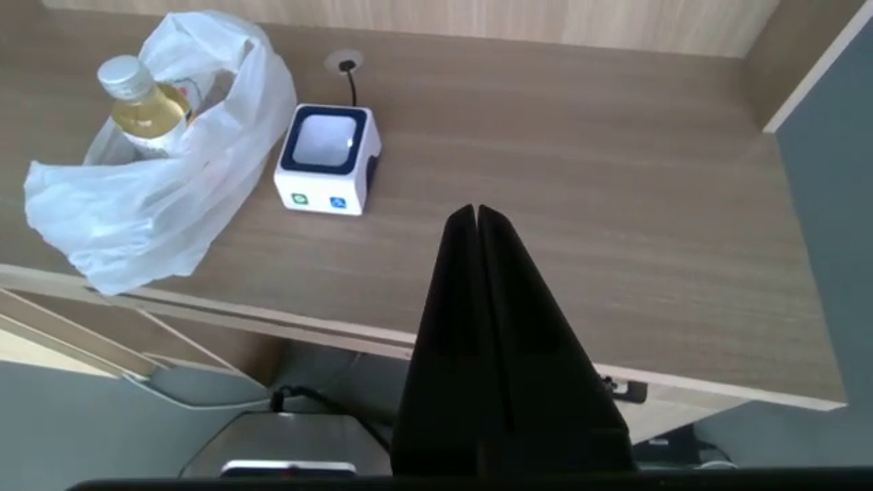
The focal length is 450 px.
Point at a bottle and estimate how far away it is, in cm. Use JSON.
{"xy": [153, 108], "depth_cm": 42.3}
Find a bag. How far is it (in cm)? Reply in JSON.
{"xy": [134, 217], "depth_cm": 40.3}
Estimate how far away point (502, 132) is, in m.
0.579
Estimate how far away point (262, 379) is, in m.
1.107
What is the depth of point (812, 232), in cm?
132.0
